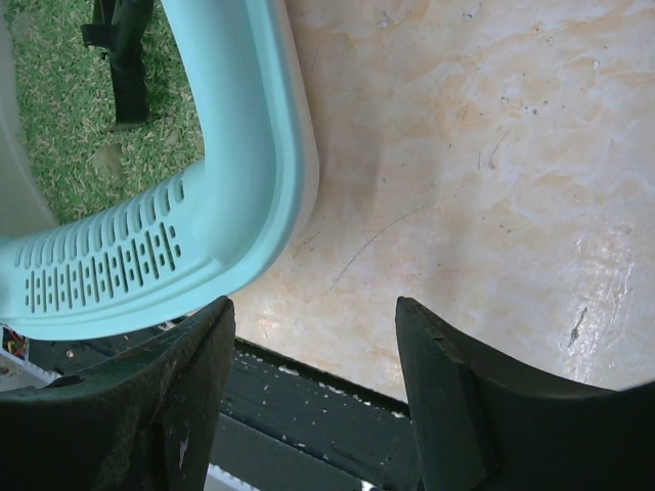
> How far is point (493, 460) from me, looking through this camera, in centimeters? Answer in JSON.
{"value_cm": 6.8}
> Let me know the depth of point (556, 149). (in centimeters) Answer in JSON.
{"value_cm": 24.5}
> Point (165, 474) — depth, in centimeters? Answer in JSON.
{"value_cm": 8.1}
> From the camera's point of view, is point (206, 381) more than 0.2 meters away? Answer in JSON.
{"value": false}
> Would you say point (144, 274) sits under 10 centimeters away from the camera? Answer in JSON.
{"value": false}
